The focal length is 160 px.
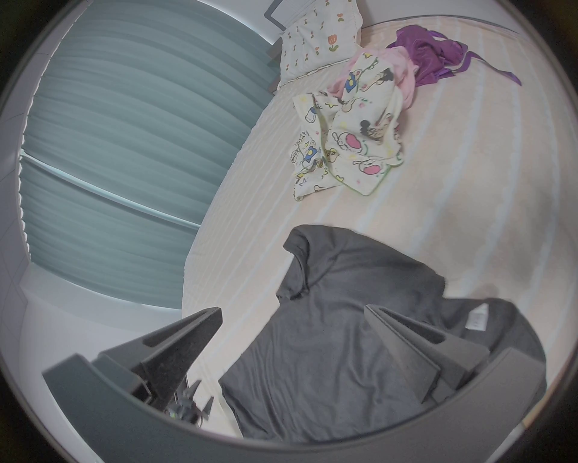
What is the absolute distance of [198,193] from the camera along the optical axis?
1.31m

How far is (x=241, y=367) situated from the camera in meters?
0.30

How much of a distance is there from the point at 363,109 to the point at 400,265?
8.19 inches

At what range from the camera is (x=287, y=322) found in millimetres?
253

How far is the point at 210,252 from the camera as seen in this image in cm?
72.6

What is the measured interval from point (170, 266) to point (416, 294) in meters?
2.13

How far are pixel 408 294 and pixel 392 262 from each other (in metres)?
0.04

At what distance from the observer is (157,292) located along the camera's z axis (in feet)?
5.43

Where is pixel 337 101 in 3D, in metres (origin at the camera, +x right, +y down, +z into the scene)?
(0.088, -0.235, 0.224)

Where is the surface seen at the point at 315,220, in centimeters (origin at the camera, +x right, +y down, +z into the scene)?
(5.1, -2.2, 29.0)

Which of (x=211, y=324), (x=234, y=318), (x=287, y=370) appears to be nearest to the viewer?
(x=211, y=324)

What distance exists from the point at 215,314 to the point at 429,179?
27.3cm

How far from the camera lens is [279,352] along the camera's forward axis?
0.799 feet

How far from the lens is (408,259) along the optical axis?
5.95 inches

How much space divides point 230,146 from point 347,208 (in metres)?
1.34

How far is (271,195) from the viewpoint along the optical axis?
17.27 inches

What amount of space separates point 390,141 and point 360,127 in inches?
1.81

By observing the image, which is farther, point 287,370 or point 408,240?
point 287,370

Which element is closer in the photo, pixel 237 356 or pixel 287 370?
pixel 287 370

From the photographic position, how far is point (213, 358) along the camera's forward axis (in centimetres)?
42.6

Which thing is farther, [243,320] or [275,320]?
[243,320]

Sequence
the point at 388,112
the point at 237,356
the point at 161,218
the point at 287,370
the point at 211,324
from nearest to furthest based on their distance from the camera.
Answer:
the point at 211,324 < the point at 388,112 < the point at 287,370 < the point at 237,356 < the point at 161,218

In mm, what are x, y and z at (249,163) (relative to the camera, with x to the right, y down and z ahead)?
(-185, -325, 698)
